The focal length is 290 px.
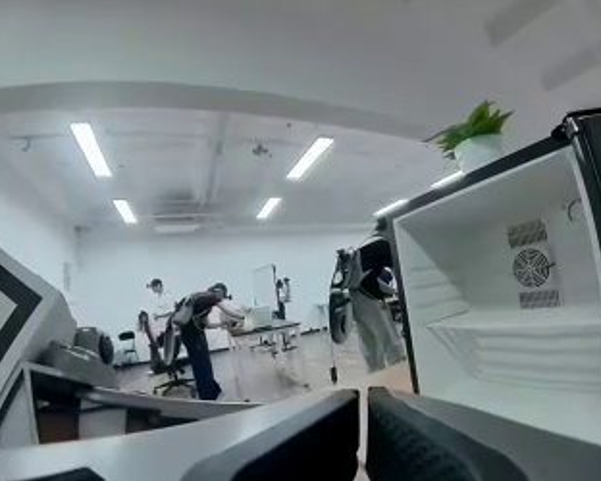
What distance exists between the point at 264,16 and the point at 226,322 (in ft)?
9.751

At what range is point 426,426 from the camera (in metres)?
0.070

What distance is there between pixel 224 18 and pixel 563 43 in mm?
3536

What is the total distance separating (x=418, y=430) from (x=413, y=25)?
2.949 meters

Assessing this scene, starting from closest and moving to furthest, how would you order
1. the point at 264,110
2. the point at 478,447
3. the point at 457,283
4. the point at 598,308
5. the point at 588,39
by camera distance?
1. the point at 478,447
2. the point at 598,308
3. the point at 457,283
4. the point at 264,110
5. the point at 588,39

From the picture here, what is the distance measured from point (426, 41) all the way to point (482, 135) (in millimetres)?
2386

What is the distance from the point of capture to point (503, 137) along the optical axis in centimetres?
46.4

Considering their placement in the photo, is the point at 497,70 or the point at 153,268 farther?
the point at 153,268

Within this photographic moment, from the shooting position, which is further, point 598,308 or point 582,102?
point 582,102

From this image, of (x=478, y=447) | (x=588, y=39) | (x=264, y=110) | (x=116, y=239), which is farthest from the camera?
(x=116, y=239)

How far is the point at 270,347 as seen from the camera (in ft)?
12.597

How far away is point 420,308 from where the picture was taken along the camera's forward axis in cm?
55.5

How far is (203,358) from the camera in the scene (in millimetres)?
2922

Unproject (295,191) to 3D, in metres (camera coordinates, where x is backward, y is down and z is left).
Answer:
(-4.999, -0.840, 0.093)

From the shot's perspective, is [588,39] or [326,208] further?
[326,208]

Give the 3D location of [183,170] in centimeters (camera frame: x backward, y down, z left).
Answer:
(-433.6, -104.3, 177.0)

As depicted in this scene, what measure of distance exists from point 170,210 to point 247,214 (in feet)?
4.549

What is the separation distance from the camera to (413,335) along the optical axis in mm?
536

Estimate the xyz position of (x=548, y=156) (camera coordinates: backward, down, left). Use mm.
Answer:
(-284, -113, -315)

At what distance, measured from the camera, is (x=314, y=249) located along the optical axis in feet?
17.441

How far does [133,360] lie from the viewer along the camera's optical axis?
4463 mm

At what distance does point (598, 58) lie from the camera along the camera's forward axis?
205.8 centimetres

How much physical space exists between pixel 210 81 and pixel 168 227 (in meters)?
4.331
